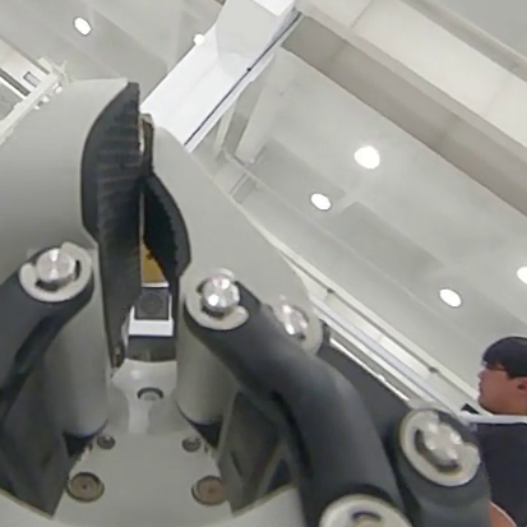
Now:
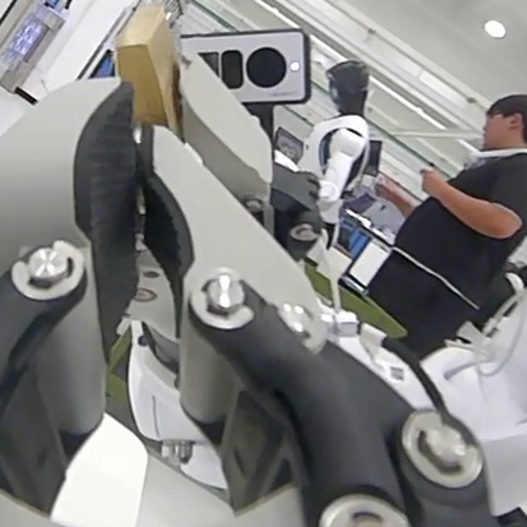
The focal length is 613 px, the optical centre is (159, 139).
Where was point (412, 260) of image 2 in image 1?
out of view
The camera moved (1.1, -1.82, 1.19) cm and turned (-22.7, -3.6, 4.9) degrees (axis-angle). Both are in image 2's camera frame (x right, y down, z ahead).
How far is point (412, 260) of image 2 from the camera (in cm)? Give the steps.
In image 1: out of view, so can't triangulate
Depth by eye ≈ 208.6 cm
